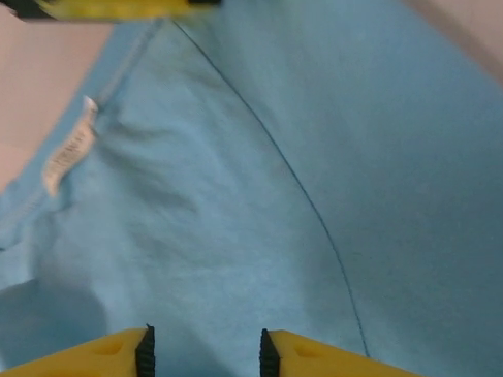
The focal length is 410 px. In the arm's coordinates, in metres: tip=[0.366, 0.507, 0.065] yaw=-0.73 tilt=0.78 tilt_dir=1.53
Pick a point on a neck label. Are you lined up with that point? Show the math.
Neck label: pixel (68, 156)
Going straight down, the gripper lands at: (275, 321)
Offset right in the image ≈ -0.097 m
Offset up in the image ≈ 0.063 m
Image right, in the arm's axes = (cos(yaw), sin(yaw)) = (cos(-0.73), sin(-0.73)) = (0.745, -0.667)
Image up, in the arm's axes = (-sin(yaw), cos(yaw)) = (0.667, 0.745)
Move = offset right × image right + offset up × image up = -0.097 × (0.745, -0.667) + 0.063 × (0.667, 0.745) = (-0.030, 0.112) m
Target = tip + move = (0.366, 0.507) + (-0.030, 0.112) = (0.336, 0.619) m
Distance to move = √((-0.030)² + 0.112²) = 0.116 m
Lined up (within 0.02 m)? 0.116 ≥ 0.02, so no
